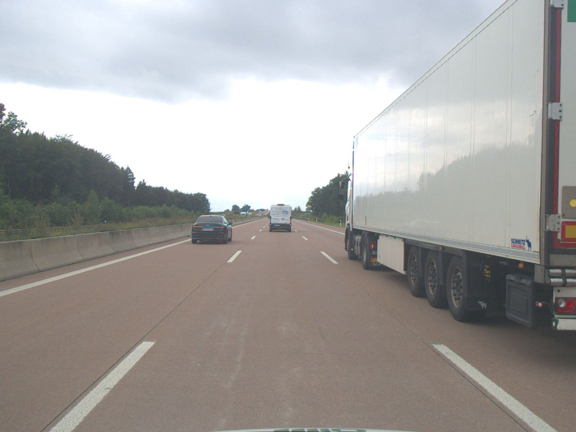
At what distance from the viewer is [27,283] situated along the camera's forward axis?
41.2ft

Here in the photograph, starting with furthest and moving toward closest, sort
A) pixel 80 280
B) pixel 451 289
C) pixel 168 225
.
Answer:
pixel 168 225 > pixel 80 280 > pixel 451 289

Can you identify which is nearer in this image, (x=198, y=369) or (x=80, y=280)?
(x=198, y=369)

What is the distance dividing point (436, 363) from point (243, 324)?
3083 millimetres

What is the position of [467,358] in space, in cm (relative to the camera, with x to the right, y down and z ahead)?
(196, 148, 634)

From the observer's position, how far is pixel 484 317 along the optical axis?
773 centimetres

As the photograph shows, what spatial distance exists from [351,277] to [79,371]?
9631mm

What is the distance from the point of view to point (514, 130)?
6.59 metres

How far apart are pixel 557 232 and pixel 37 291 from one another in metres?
9.53

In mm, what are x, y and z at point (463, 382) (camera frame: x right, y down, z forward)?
(1646, 1485, 5451)

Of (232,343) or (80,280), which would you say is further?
(80,280)

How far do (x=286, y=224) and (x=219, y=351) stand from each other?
146 ft

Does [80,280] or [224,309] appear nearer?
[224,309]

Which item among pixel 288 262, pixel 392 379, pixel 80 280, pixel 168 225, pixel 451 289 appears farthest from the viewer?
pixel 168 225

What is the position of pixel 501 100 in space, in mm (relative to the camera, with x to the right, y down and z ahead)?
(2532, -1303, 6889)

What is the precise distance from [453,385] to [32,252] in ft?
41.3

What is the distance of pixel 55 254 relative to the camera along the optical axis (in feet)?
54.2

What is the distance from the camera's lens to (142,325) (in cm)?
813

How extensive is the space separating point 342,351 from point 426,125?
508cm

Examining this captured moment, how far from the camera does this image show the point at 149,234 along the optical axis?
28.7 m

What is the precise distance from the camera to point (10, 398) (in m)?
4.83

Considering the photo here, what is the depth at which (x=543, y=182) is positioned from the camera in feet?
19.2

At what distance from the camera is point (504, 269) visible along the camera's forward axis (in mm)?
7056
